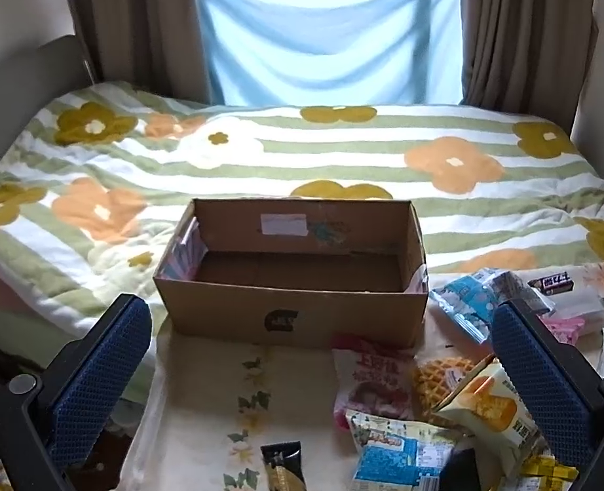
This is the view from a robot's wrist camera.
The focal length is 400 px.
The estimated depth of the surface at [139, 160] from the camera is 46.7 inches.
Comparing how far the surface at [5, 242] and the surface at [306, 325] are from the camera, the farther is the surface at [5, 242].
The distance separating the surface at [506, 53] and the surface at [5, 242] is roughly 68.5 inches.
Measured from the camera, the surface at [337, 208] is 22.0 inches away.
The estimated depth of the surface at [506, 53] from the camera is 50.8 inches.
The estimated depth of the surface at [557, 396] from the camera is 3.0 inches.
The range from the camera to the surface at [114, 251] is 35.2 inches.
